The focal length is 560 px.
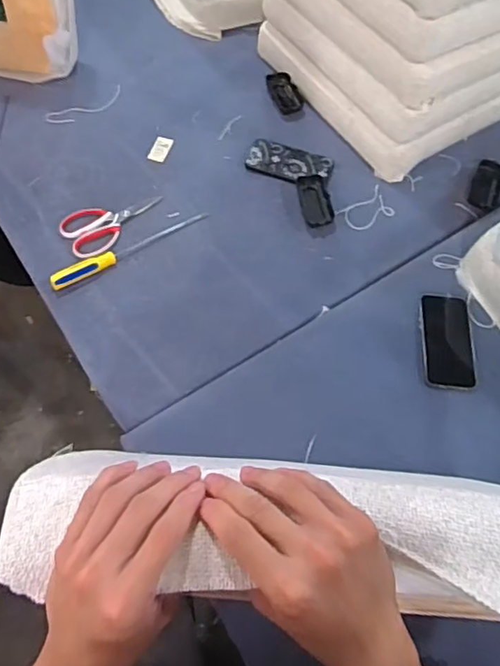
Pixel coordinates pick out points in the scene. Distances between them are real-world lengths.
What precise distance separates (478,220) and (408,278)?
0.20m

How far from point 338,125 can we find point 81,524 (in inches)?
38.25

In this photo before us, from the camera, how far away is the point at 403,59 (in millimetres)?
911

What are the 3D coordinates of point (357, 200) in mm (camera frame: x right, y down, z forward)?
(204, -254, 1063)

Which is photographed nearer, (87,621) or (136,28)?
(87,621)

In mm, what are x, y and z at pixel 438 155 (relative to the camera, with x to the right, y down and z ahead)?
(385, -366, 1145)

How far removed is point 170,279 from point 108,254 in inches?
4.69

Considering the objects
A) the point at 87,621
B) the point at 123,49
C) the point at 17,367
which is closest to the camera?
the point at 87,621

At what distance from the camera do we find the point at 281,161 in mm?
1088

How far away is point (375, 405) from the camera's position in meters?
0.87

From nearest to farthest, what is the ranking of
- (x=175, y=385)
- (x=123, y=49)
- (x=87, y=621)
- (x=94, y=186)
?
(x=87, y=621), (x=175, y=385), (x=94, y=186), (x=123, y=49)

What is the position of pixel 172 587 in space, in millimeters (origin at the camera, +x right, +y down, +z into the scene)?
(-50, 160, 361)

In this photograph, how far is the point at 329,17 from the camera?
1.01 m

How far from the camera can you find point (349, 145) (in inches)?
44.13

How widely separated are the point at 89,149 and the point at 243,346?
525 millimetres

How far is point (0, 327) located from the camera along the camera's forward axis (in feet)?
5.66

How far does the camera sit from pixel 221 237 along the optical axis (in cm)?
100.7

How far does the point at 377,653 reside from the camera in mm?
348

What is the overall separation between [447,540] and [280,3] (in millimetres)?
1092

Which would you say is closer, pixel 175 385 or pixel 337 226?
pixel 175 385

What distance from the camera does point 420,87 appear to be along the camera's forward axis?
92.1 cm

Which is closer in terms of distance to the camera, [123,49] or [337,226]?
[337,226]

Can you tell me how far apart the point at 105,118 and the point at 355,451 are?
82.4cm
